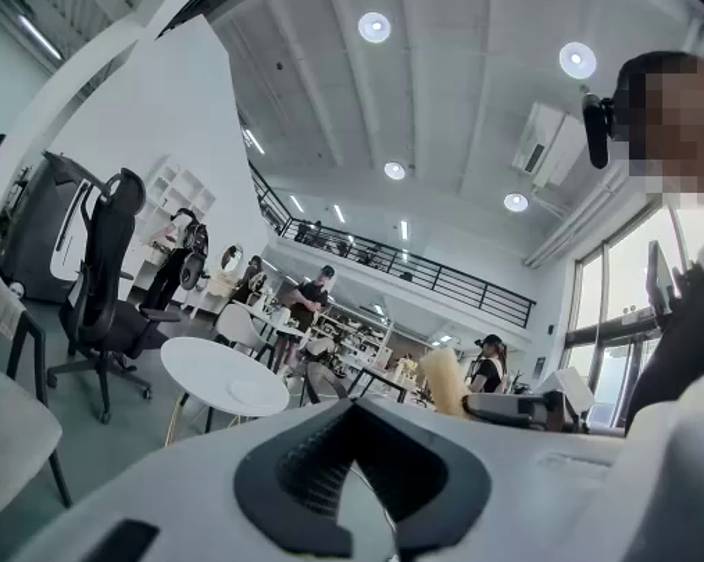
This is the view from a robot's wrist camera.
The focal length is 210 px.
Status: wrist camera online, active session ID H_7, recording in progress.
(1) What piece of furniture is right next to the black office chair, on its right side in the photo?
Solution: A round white table
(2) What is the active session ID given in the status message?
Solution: H_7
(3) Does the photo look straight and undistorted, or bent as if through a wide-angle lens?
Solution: Bent, like a wide-angle lens
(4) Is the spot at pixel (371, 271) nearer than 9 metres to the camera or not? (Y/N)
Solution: Y
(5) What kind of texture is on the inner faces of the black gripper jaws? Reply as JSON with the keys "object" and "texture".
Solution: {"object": "gripper jaws", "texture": "ridged"}
